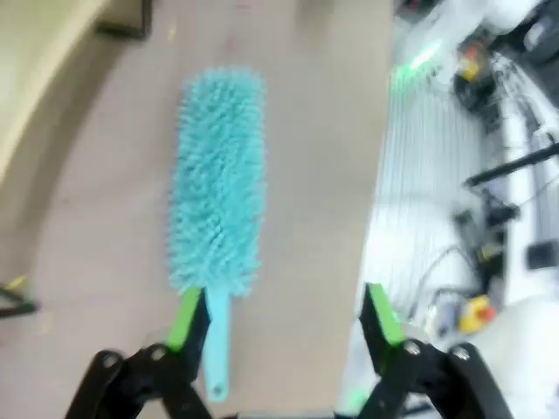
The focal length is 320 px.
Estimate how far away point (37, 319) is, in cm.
29.5
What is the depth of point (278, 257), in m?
0.422
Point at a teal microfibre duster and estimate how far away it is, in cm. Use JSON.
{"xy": [218, 188], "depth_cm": 36.1}
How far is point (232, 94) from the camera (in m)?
0.372
